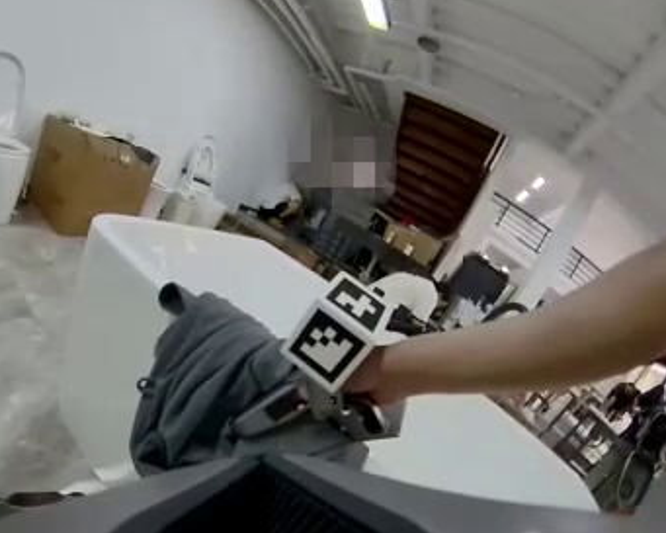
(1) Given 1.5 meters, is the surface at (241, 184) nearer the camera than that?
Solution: No.
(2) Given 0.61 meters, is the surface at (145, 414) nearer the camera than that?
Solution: Yes.
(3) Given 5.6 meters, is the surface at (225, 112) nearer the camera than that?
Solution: Yes.
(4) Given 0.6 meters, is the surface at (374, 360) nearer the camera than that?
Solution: Yes.
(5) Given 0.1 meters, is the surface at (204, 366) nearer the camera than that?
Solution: No.
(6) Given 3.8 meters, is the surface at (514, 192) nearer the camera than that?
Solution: No.
